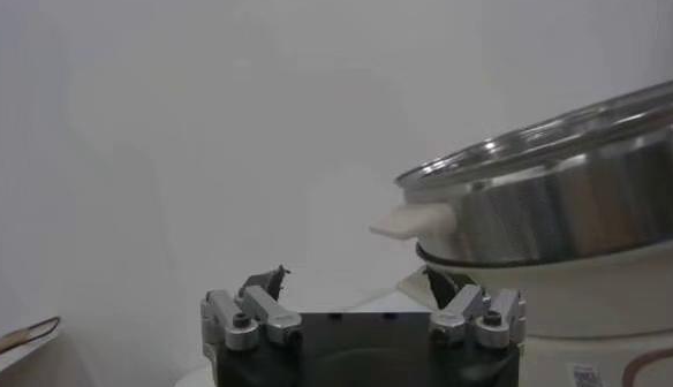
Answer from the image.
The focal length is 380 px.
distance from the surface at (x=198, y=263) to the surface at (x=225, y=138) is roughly 22 centimetres
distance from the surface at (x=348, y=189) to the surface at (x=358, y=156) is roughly 6 centimetres
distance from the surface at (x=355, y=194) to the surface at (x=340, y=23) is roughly 30 centimetres
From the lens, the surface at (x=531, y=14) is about 70 centimetres away.
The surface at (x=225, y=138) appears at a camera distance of 66 centimetres.
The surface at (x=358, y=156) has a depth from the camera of 69 centimetres.
